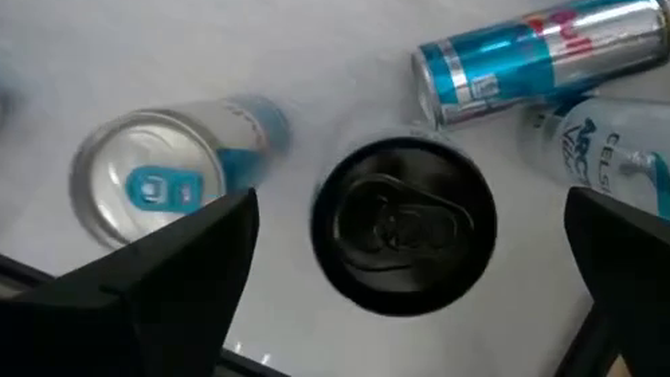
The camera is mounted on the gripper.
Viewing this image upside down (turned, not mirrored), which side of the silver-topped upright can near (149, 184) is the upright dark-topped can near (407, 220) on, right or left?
Left.
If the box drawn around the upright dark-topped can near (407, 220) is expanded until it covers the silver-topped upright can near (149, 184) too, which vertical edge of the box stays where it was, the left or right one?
Right.
